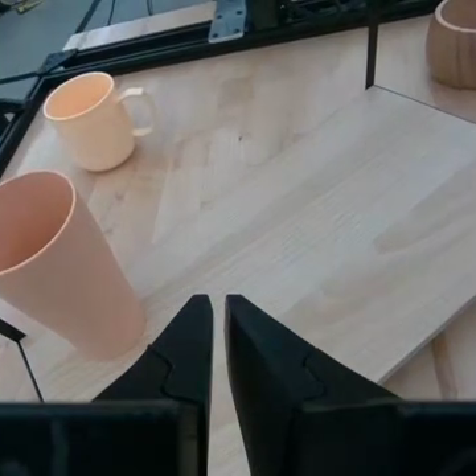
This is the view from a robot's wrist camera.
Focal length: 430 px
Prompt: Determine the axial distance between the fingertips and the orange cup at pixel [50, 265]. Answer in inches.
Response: 4.4

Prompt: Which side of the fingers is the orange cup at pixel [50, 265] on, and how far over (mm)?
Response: left 78

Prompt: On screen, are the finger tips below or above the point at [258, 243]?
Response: below

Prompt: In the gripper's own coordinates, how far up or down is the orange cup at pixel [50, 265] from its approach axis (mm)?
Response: down 33

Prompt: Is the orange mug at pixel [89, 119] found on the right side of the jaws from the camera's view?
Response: no

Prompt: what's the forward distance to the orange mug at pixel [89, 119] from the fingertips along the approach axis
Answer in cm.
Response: 38.1

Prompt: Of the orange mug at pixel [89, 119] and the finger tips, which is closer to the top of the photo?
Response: the orange mug at pixel [89, 119]

